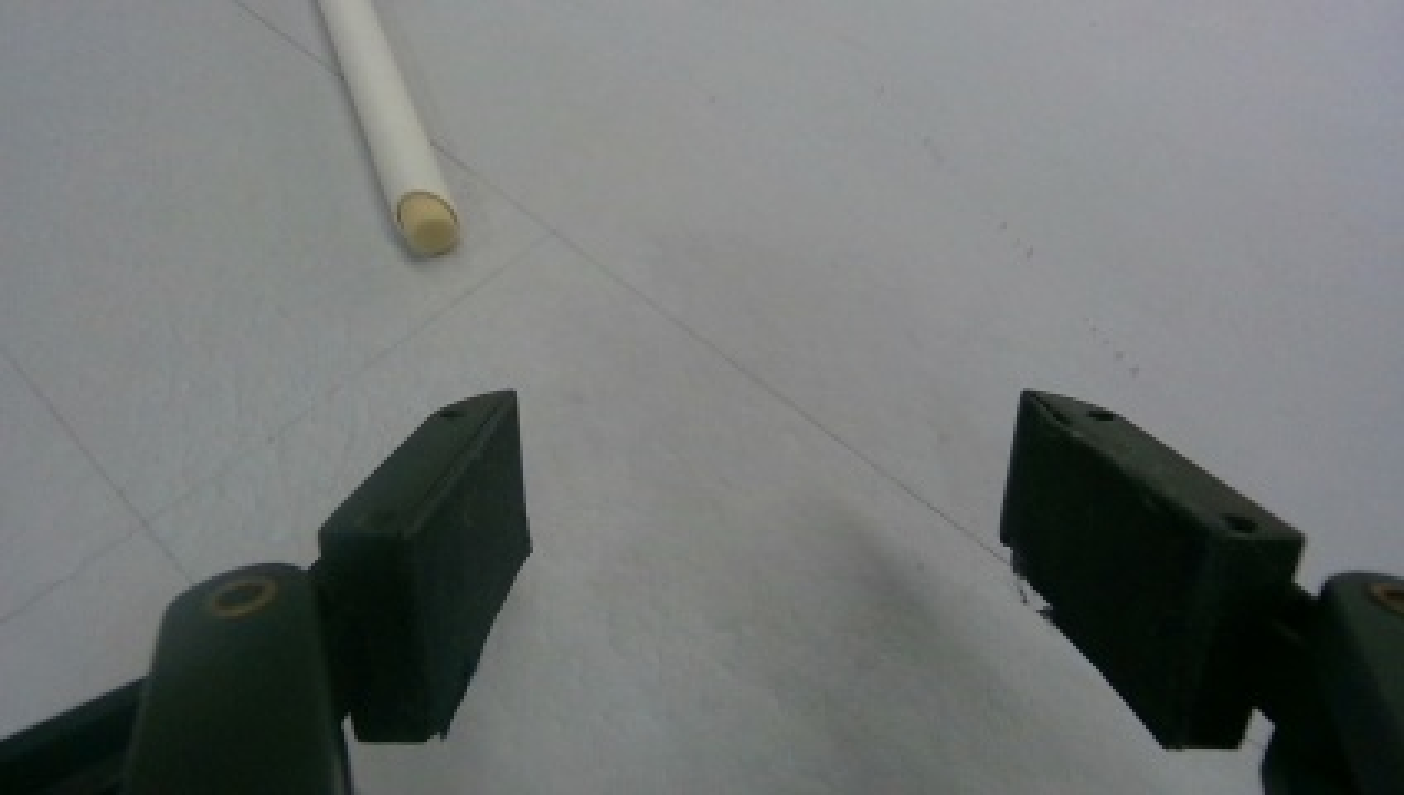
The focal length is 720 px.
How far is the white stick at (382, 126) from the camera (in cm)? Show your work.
True size: about 1.3 cm
Edges: (361, 134), (414, 115)
Size in the image = sqrt((414 - 361)^2 + (134 - 115)^2) = 56 px
Distance from the camera = focal length * true size / size in the image = 720 * 1.3 / 56 = 16.7 cm
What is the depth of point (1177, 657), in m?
0.07
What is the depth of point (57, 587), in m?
0.11
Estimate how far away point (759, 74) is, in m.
0.20
